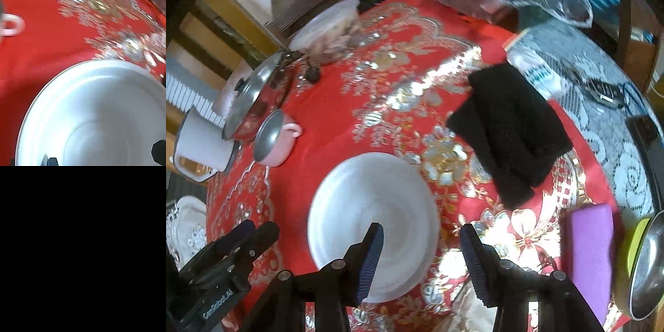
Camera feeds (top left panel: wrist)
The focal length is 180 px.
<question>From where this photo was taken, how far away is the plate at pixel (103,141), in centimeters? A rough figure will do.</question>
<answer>About 15 cm.</answer>
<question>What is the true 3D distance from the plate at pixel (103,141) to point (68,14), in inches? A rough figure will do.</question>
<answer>I'd say 8 in.</answer>
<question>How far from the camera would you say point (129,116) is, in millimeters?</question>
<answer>About 150 mm.</answer>
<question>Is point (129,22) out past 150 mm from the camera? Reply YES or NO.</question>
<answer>YES.</answer>
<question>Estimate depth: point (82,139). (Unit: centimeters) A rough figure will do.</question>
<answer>Its depth is about 14 cm.</answer>
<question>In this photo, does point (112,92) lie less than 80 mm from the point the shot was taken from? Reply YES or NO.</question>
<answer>NO.</answer>
